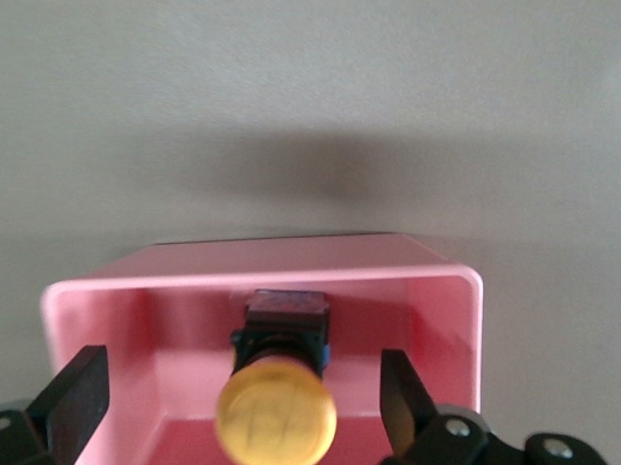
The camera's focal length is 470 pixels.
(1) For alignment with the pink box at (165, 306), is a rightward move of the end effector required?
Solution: No
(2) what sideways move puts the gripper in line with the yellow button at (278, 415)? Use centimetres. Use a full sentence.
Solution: Lining my fingers up with the yellow button at (278, 415) takes a sideways move of 1.0 centimetres to the right.
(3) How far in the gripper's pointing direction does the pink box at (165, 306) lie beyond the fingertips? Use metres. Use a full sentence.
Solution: The forward offset of the pink box at (165, 306) from the gripper's fingertips along the approach axis is 0.063 metres.
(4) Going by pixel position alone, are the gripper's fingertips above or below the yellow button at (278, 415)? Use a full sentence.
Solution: In the frame, the gripper's fingertips are above the yellow button at (278, 415).
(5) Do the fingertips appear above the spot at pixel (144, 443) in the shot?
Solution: Yes.
